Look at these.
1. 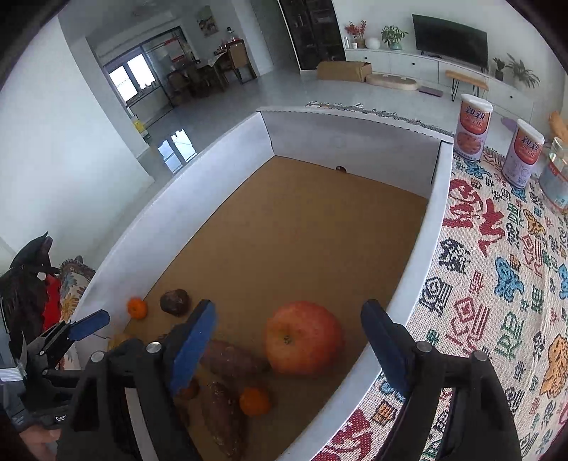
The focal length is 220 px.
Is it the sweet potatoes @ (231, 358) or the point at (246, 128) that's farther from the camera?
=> the point at (246, 128)
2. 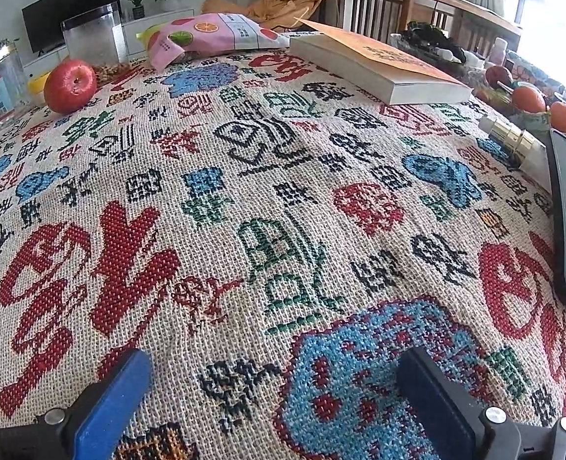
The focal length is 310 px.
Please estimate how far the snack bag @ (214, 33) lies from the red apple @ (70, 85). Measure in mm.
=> 197 mm
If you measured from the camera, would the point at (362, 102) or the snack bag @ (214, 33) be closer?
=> the point at (362, 102)
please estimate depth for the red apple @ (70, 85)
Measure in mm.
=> 254 mm
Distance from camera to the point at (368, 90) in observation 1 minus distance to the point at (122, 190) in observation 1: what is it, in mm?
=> 288 mm
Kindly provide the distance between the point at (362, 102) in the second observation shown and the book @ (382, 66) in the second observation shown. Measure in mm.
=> 57 mm
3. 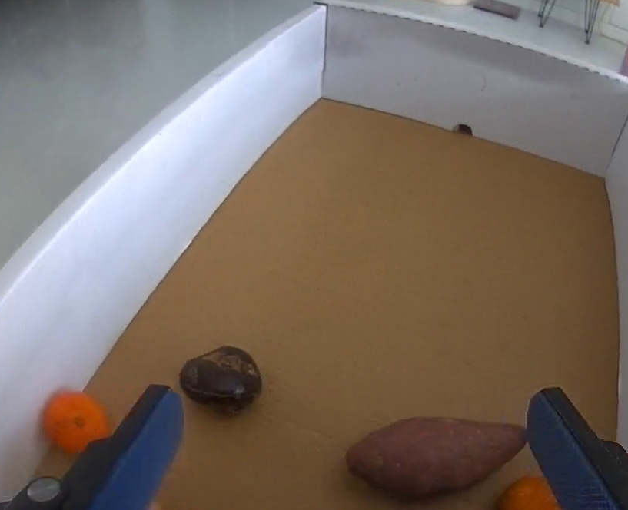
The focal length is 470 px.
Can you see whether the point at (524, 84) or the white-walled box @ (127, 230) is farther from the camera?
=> the point at (524, 84)
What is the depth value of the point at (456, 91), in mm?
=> 397 mm
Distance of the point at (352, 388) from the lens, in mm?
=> 251 mm
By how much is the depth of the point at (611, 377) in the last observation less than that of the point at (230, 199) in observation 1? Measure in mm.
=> 115 mm
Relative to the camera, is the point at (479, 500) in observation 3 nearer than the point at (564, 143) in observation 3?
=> yes
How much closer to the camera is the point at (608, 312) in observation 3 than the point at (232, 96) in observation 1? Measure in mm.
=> 2482 mm
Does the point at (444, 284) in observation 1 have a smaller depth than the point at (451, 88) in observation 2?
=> yes
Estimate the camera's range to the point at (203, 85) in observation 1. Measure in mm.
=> 3250 mm
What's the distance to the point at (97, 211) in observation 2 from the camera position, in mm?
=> 166 mm
